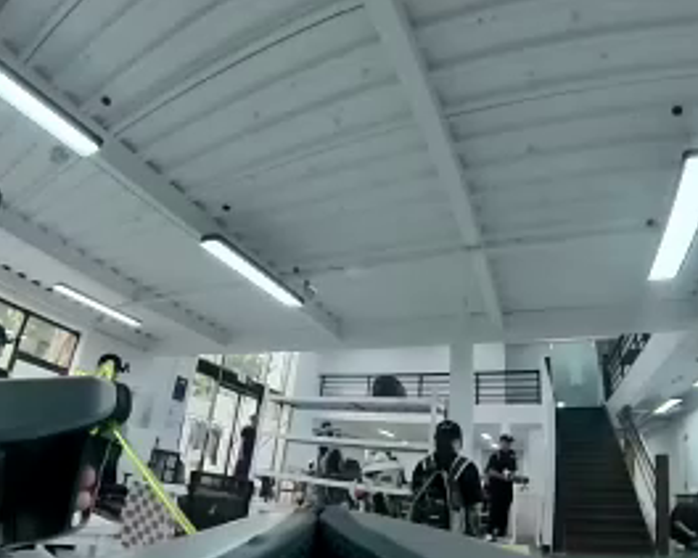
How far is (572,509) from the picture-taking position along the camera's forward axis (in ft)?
16.27

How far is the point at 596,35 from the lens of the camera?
1561mm

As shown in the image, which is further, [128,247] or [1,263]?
[1,263]

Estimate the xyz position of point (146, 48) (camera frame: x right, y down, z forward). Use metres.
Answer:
(-1.043, -1.239, 1.826)

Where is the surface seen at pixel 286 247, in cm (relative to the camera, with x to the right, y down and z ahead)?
(-53.7, -28.0, 344.0)

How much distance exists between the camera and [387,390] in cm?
413.4

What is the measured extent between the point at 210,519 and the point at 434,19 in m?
3.40

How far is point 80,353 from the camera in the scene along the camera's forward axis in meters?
4.87

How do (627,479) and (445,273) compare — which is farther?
(627,479)

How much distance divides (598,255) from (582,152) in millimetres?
1181

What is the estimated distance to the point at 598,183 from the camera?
92.42 inches

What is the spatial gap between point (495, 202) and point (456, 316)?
191.8cm

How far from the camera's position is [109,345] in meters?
5.16

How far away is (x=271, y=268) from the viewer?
3778 millimetres

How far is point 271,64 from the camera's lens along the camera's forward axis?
191.5cm

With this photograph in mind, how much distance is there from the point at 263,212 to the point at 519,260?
83.60 inches

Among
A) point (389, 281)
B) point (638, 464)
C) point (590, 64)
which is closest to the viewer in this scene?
point (590, 64)

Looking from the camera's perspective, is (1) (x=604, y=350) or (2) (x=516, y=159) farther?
(1) (x=604, y=350)

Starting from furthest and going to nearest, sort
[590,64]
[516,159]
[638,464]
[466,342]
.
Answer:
[638,464], [466,342], [516,159], [590,64]

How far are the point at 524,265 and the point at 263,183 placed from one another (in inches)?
87.80

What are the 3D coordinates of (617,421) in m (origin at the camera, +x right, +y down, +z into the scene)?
(4.390, 2.228, 5.632)

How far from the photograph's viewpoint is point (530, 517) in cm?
532.1

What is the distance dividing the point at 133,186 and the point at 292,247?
4.571ft
